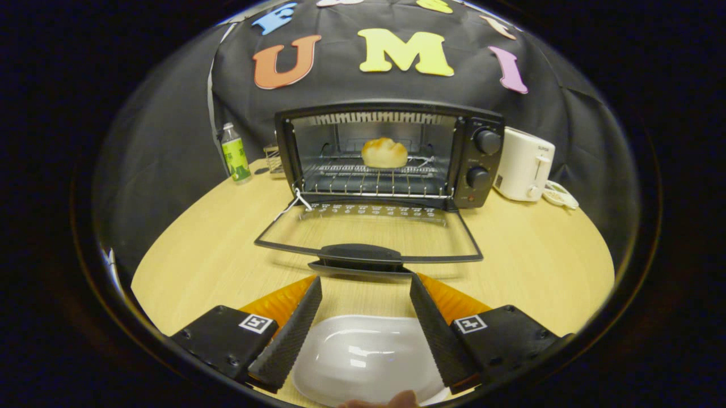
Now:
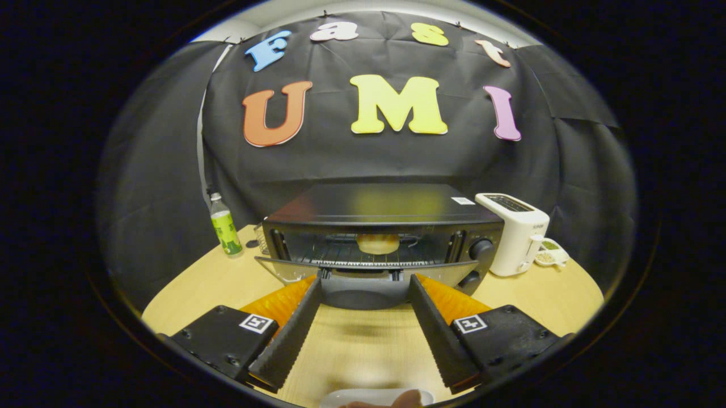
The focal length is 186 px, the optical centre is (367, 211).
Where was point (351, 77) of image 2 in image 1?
[359, 31]
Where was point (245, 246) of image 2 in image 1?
[254, 173]
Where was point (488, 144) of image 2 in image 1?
[494, 90]
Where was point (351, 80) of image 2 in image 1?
[359, 33]
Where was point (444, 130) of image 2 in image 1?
[451, 73]
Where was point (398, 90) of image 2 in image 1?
[405, 41]
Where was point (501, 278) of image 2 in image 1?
[510, 201]
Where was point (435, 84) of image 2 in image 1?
[441, 38]
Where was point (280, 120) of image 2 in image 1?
[290, 65]
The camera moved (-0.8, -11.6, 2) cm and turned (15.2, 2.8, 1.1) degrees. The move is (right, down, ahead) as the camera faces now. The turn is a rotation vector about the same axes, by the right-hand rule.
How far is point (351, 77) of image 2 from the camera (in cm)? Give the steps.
Same point in image 1: (359, 31)
Lens distortion: too large to triangulate
Estimated depth ≈ 52.0 cm
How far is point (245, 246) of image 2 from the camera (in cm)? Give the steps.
Same point in image 1: (254, 173)
Lens distortion: too large to triangulate
Estimated depth ≈ 48.4 cm
